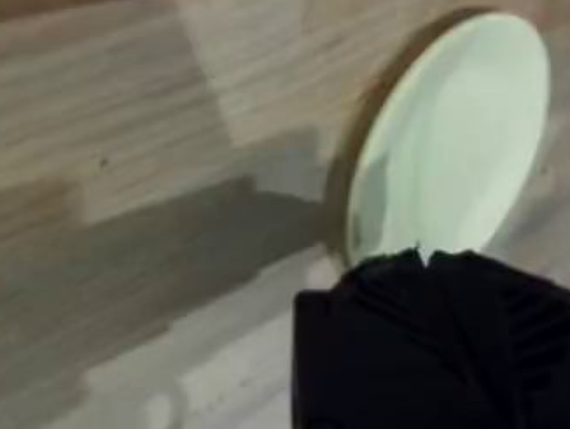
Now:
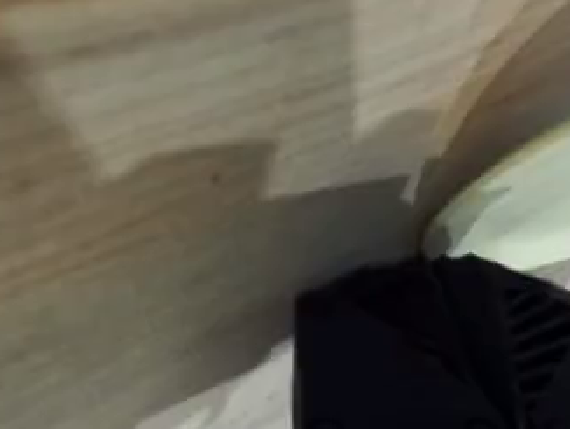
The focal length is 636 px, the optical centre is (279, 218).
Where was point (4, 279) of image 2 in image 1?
out of view
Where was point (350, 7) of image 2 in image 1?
[176, 23]
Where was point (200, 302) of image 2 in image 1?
[128, 275]
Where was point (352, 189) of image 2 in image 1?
[244, 174]
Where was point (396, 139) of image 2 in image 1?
[271, 127]
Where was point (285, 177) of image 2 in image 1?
[171, 162]
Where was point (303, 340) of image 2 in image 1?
on the gripper
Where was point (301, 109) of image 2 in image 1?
[163, 104]
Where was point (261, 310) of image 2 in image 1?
[195, 288]
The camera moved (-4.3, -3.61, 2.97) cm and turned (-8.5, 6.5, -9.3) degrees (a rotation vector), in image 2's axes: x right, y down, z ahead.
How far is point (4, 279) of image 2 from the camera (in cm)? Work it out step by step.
Same point in image 1: out of view, so can't triangulate
Estimated depth ≈ 9.6 cm
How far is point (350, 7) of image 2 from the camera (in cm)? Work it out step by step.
Same point in image 1: (176, 23)
Lens distortion: small
Corrected for the turn = (176, 23) rotated by (8.5, -6.5, 9.3) degrees = (136, -114)
Disparity in x = 136 − 350 = -214 px
Pixels from centre = 136 − 279 = -143 px
Depth = (focal length × move right − pixels from centre × move ahead) / disparity = (636 × (-4.3) − (-143) × 2.97) / (-214) = (-2734.8 − (-424.71)) / (-214) = -2310.09 / (-214) = 10.8 cm
